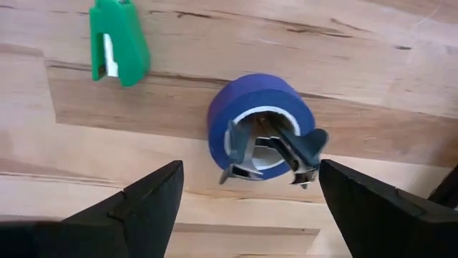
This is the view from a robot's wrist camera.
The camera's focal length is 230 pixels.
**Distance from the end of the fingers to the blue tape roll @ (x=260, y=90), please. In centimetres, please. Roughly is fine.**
4 centimetres

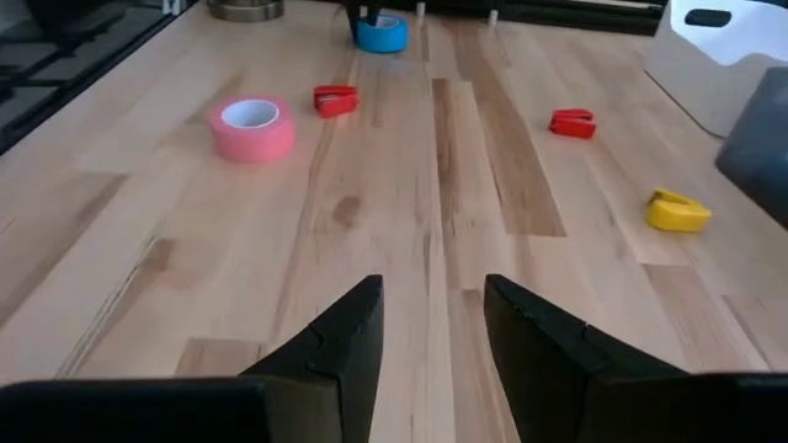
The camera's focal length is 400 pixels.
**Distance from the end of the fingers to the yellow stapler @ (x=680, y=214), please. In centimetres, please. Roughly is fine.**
26 centimetres

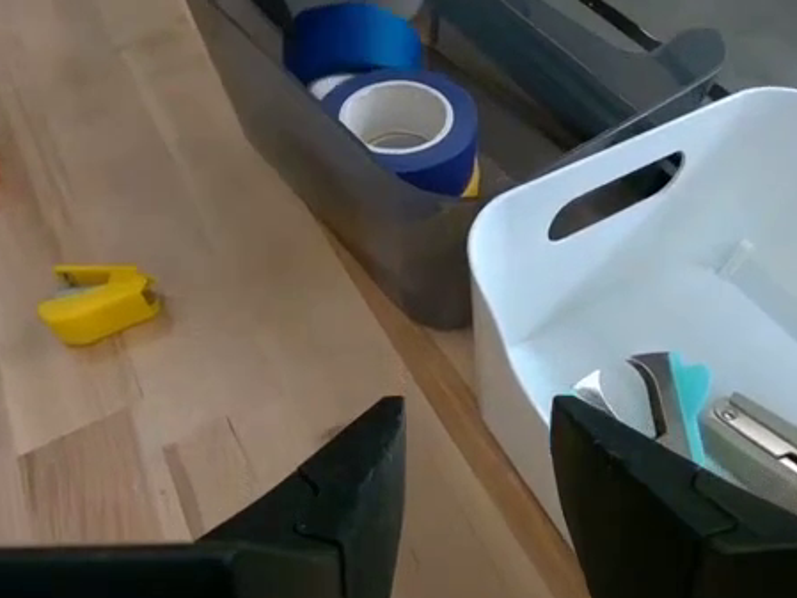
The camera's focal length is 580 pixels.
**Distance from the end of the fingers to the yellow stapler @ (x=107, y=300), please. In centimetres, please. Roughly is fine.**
17 centimetres

